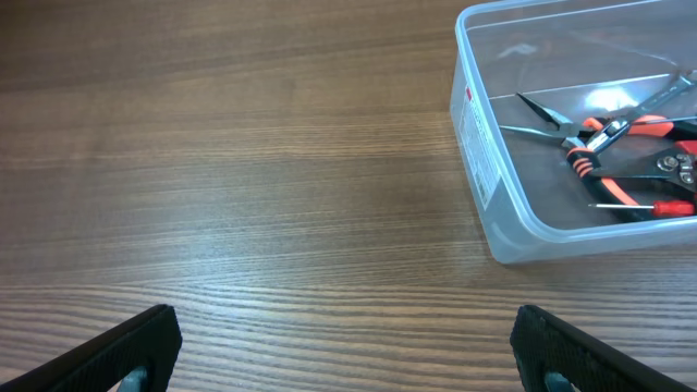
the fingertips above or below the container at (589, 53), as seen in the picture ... below
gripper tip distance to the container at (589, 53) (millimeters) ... 341
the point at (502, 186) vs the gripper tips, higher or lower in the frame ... higher
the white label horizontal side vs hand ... right
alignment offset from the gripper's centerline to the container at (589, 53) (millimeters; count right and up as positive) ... [+212, +50]
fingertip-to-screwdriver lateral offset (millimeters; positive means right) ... +238
